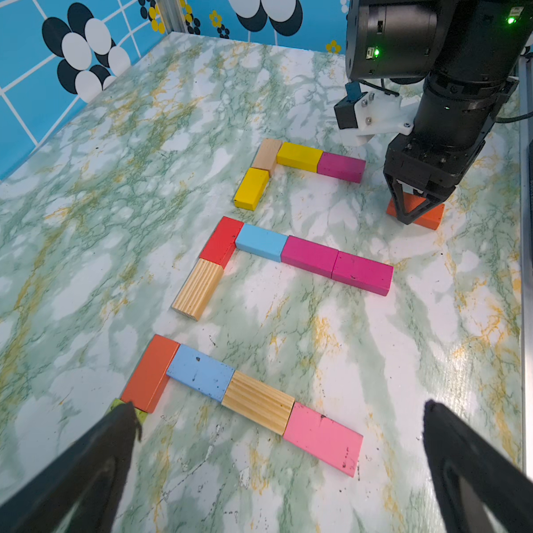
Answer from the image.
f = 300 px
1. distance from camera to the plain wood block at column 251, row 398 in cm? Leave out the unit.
26.4
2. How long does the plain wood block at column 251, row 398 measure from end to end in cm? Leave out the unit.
5.9
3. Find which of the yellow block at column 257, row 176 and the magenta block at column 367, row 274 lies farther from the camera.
yellow block
